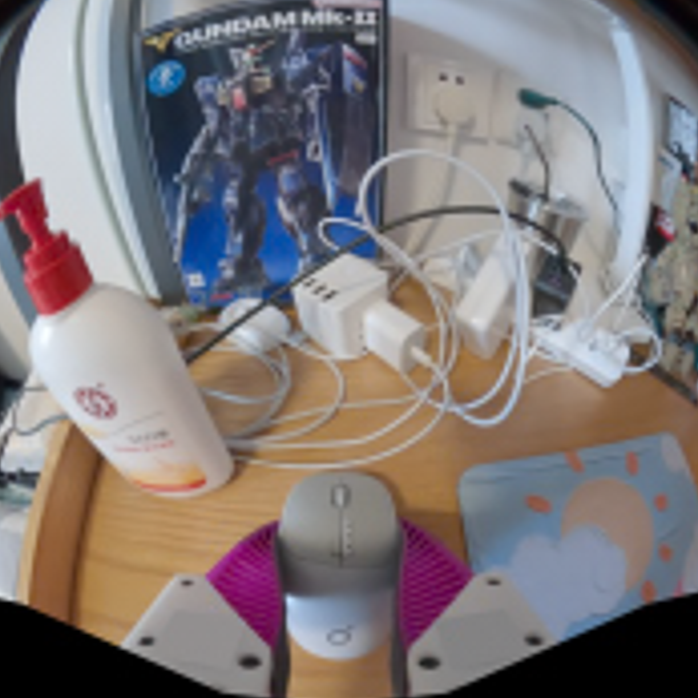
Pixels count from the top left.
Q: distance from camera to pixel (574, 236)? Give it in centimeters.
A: 28.7 centimeters
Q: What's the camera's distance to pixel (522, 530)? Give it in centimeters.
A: 18.8 centimeters
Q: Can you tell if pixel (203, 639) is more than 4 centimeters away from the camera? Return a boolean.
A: true
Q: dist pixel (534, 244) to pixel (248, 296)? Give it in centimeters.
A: 26.1 centimeters
